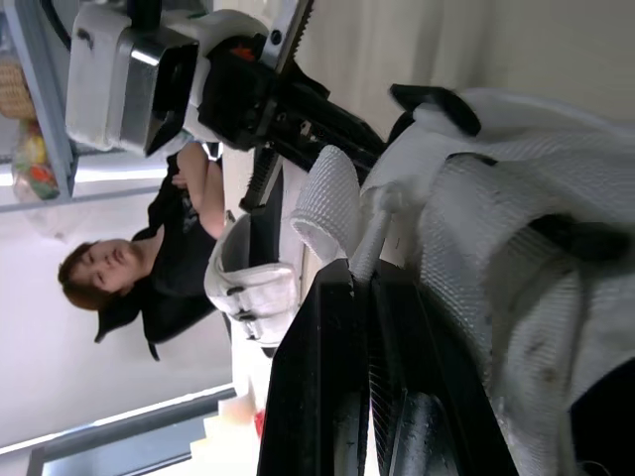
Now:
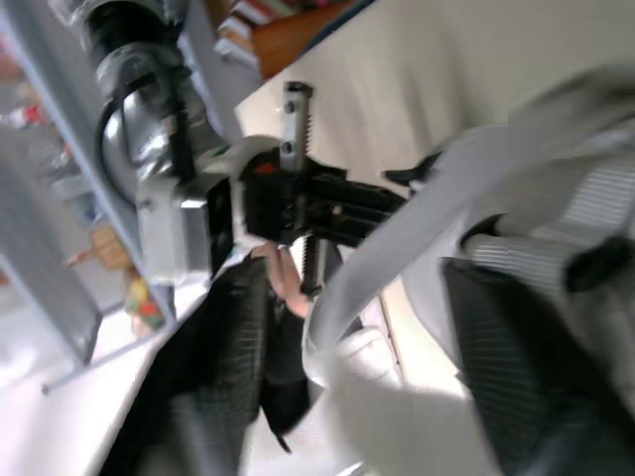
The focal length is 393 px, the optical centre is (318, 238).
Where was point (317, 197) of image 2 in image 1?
[288, 108]
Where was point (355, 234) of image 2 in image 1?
hidden
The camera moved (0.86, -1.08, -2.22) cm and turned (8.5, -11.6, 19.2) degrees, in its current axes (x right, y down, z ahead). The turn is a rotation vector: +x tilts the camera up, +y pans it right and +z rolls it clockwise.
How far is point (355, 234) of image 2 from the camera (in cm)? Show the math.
In image 1: hidden, so can't triangulate
Depth by eye ≈ 20.6 cm
